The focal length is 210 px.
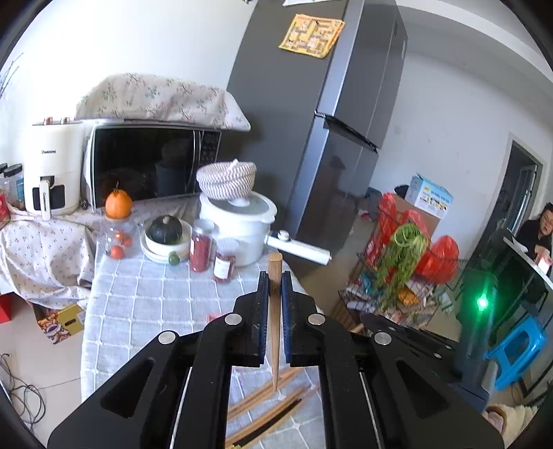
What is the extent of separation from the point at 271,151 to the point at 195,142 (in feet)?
0.985

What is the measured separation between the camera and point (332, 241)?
1.246m

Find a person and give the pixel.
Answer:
[539,231]

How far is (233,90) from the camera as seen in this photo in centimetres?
86.5

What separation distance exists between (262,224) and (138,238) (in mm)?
407

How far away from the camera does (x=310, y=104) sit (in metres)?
0.653

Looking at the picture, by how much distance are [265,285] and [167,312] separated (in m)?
0.428

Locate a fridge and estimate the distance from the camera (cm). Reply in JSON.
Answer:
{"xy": [318, 138], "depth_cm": 66.7}

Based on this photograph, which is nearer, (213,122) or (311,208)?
(213,122)

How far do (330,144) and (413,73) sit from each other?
2.833m

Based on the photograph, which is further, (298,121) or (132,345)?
(298,121)

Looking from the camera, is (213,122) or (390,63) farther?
(390,63)

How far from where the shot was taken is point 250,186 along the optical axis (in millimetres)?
601

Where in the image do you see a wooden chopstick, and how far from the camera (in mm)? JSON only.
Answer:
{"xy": [275, 328], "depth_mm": 123}

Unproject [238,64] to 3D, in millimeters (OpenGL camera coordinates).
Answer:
(-185, 796, -816)

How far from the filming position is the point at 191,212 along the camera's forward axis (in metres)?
0.792

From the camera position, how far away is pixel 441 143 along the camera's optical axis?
1.969 m

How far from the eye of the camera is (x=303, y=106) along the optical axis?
67.1 centimetres

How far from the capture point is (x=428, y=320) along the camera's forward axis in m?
0.603

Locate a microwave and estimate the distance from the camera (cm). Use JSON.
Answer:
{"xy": [145, 166], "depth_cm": 54.6}

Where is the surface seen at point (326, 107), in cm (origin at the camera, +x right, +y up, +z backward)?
(16.8, 39.8, -62.1)

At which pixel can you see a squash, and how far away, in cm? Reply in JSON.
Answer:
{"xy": [166, 231], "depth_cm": 53.9}
